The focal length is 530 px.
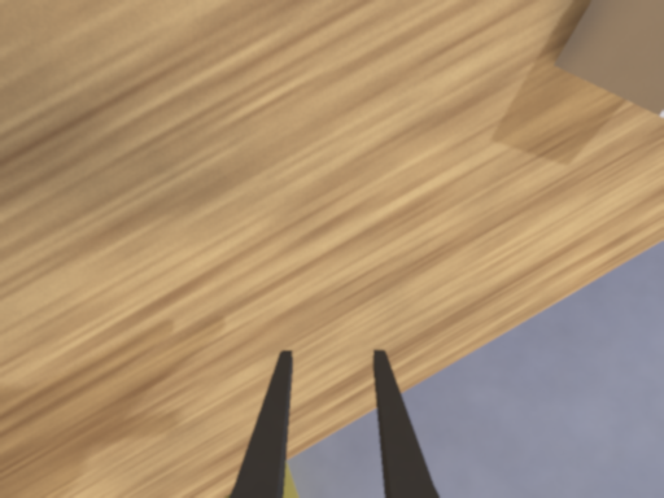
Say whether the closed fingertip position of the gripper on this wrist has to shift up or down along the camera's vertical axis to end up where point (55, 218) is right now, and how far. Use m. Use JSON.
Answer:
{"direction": "up", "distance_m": 0.032}

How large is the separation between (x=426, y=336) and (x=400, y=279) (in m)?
0.039

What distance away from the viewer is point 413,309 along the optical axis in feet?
0.671

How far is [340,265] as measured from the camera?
177mm

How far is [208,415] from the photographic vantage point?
0.197 m

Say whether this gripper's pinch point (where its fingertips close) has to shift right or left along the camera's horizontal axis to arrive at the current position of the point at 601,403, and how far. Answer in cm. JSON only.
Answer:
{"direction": "right", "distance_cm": 25.4}

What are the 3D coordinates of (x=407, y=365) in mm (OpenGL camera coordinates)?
(32, -50, -226)

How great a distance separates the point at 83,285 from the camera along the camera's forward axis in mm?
145

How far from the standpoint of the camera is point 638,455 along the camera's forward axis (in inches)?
18.12

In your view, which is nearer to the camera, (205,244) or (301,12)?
(301,12)

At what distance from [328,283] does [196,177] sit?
62mm

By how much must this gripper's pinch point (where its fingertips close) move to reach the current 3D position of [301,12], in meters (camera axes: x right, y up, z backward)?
(-0.007, 0.080, -0.005)

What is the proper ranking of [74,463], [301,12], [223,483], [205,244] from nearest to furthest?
1. [301,12]
2. [205,244]
3. [74,463]
4. [223,483]

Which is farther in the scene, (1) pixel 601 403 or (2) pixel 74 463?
(1) pixel 601 403

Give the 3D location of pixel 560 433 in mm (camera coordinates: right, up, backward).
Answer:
(214, -173, -494)

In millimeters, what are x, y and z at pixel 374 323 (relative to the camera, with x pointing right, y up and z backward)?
(16, -28, -201)

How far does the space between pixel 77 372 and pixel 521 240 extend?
0.163m

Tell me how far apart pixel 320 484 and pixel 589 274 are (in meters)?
0.403

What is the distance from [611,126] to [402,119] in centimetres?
8.5

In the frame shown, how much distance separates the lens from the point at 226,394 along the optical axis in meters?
0.194

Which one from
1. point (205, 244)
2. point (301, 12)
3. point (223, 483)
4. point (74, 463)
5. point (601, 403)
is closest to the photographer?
point (301, 12)

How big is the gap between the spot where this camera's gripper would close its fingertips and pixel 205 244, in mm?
56

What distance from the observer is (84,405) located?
0.171m

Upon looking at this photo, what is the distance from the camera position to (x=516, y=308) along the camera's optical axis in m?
0.231

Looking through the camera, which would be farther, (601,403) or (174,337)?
(601,403)

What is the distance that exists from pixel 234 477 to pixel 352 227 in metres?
0.130

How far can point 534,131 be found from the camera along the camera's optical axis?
173mm
